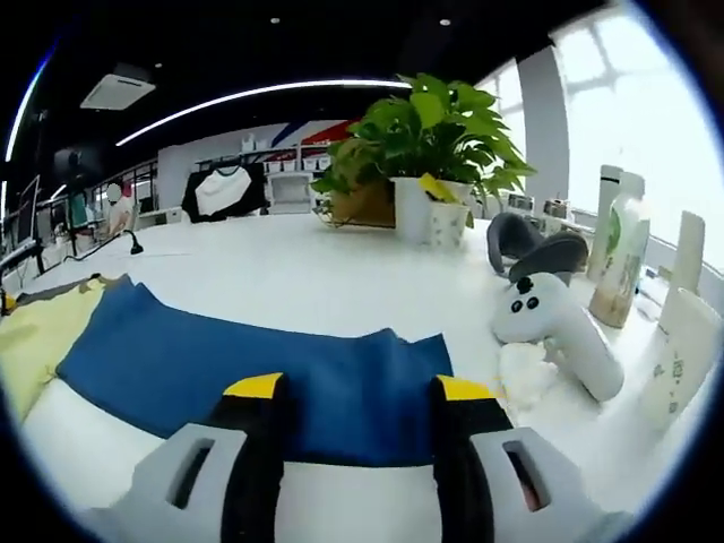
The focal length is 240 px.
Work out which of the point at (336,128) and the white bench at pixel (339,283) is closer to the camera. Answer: the white bench at pixel (339,283)
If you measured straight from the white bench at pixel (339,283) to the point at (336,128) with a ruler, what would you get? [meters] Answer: They're about 5.42 m apart.
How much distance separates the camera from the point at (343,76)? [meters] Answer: Its depth is about 2.77 m.
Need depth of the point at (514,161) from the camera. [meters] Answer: Somewhere near 0.38 m.
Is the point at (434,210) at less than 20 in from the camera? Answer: yes
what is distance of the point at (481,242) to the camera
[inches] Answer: Maybe 20 in.
